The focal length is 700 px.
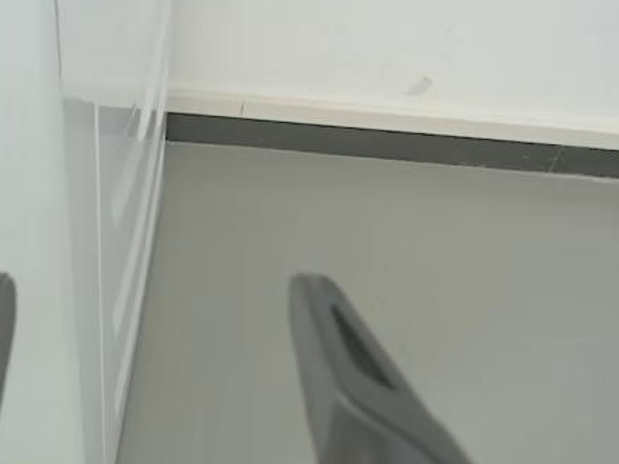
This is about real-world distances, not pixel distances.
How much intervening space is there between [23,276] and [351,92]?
689 millimetres

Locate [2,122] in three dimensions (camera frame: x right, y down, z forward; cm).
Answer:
(-10.1, -3.7, 21.7)

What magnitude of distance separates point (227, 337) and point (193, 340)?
0.112 feet

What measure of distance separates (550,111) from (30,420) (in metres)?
0.773

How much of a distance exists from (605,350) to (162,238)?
1.535 feet

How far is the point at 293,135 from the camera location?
0.950 m

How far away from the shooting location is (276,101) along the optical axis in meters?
0.905

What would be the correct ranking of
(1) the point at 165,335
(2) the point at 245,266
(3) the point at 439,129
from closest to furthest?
(1) the point at 165,335, (2) the point at 245,266, (3) the point at 439,129

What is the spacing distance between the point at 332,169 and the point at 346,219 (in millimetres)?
102

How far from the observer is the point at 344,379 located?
9.3 cm

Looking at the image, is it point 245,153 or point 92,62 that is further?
point 245,153

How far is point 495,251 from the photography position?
86.1 centimetres

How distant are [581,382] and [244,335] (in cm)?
32.0

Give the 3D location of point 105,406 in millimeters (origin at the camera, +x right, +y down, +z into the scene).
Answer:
(-124, 108, 414)

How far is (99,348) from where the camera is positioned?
360mm

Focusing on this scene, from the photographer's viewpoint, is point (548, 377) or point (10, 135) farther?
point (548, 377)

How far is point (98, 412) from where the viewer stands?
38.0 cm

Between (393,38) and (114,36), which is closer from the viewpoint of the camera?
(114,36)

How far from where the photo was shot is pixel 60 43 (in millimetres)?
208

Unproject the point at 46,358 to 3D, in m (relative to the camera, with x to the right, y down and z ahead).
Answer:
(-0.119, 0.058, 0.301)

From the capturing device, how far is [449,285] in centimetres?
80.7

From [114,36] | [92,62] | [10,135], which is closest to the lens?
[10,135]

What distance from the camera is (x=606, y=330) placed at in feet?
2.601
